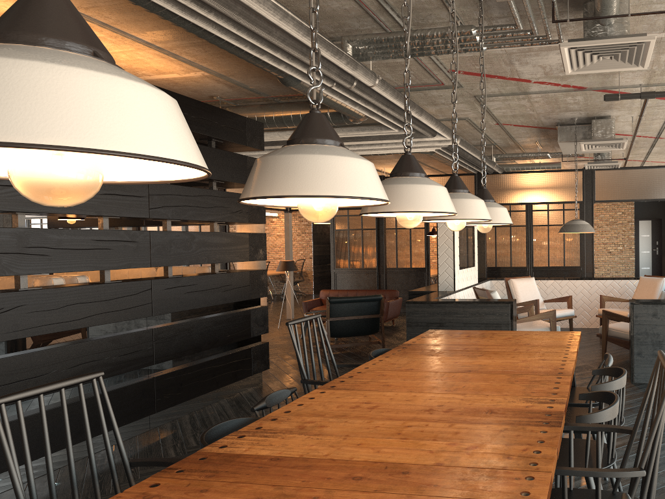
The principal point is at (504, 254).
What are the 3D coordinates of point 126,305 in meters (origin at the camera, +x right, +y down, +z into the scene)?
(-2.81, 0.37, 4.04)

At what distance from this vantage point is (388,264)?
11.4m

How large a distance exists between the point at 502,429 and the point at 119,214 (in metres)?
3.63

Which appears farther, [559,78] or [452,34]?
[559,78]

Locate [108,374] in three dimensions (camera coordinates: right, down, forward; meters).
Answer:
(-2.84, 0.86, 3.88)

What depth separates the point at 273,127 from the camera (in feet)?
19.6

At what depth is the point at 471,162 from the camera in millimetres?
8408

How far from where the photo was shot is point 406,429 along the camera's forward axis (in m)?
1.93

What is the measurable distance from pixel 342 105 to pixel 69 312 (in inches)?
108

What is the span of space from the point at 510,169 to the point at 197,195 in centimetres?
657

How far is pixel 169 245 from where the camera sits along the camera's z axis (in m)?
4.44

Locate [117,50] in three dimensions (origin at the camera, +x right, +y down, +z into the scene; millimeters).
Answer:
(-3228, -1705, 4503)

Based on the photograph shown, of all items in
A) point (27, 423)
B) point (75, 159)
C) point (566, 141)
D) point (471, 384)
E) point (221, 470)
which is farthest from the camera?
point (566, 141)

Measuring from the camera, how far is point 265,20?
314 centimetres

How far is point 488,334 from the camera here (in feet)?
12.6

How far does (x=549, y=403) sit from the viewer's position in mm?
2198

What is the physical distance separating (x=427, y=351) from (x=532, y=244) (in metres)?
7.68

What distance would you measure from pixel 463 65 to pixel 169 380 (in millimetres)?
3705

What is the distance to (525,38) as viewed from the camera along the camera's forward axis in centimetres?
387

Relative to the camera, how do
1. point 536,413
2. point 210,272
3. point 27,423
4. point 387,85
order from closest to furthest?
point 536,413 < point 27,423 < point 387,85 < point 210,272

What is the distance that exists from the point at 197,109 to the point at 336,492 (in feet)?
14.6

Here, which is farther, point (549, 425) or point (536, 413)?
point (536, 413)
